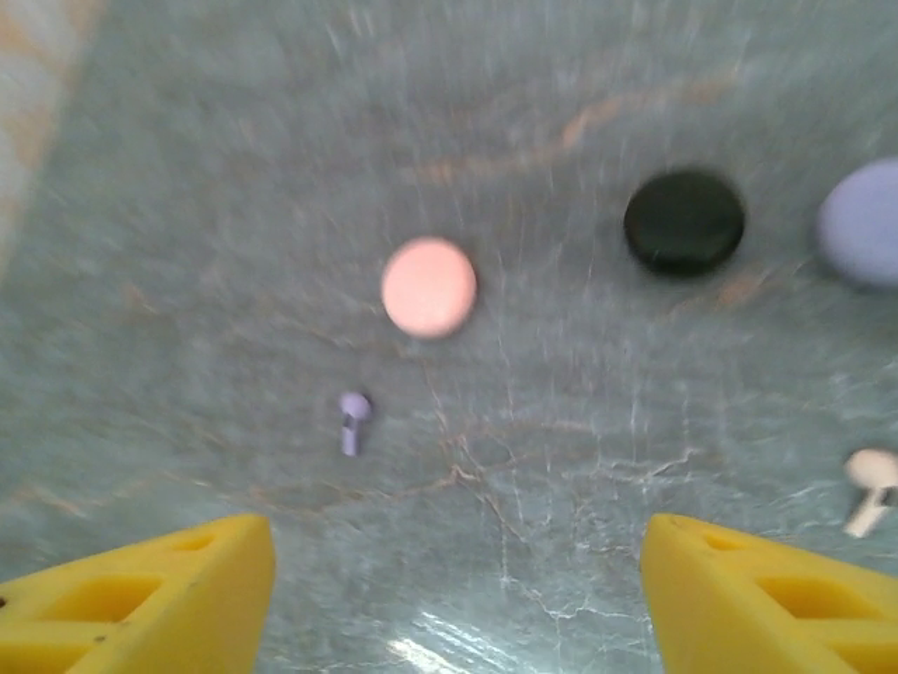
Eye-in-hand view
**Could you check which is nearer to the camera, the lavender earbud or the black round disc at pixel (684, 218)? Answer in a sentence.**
In this photo, of the lavender earbud and the black round disc at pixel (684, 218), the one closer to the camera is the black round disc.

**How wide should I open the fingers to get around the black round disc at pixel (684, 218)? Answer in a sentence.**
To fit around the black round disc at pixel (684, 218), the fingers should spread 47 mm.

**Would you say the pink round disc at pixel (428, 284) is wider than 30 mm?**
yes

